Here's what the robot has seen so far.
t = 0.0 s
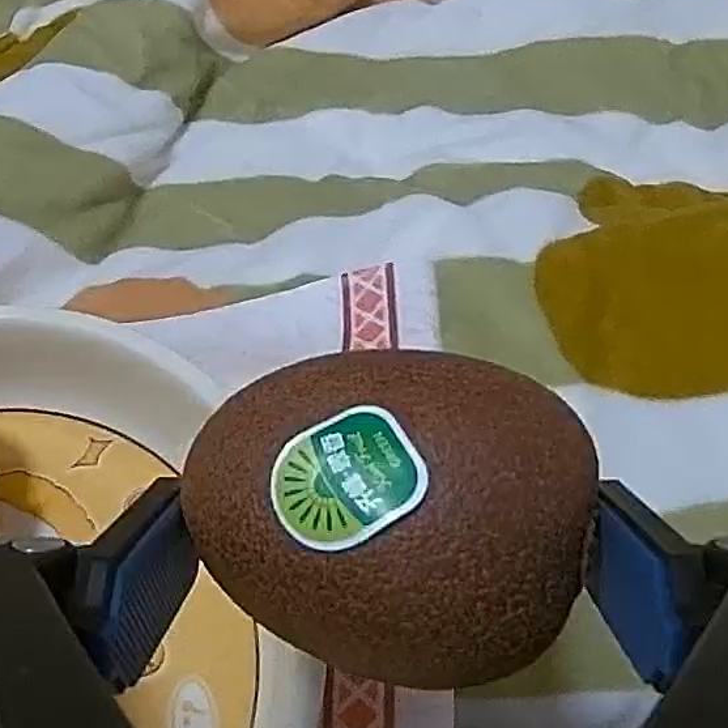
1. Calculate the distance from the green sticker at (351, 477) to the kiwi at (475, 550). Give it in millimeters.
roughly 17 millimeters
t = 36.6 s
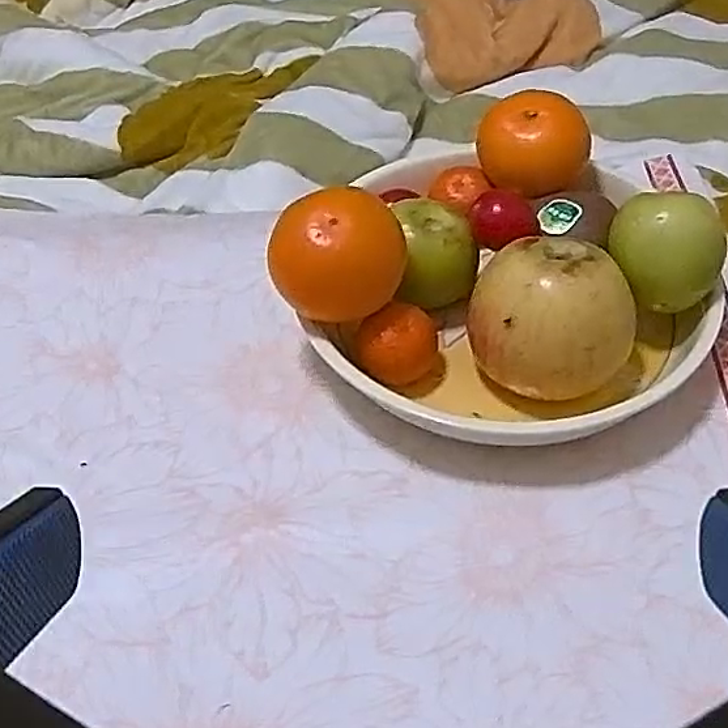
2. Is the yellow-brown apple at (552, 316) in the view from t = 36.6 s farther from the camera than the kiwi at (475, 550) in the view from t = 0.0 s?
yes
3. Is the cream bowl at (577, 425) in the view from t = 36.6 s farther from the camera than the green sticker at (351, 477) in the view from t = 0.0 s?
yes
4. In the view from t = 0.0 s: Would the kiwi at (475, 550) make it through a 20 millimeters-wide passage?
no
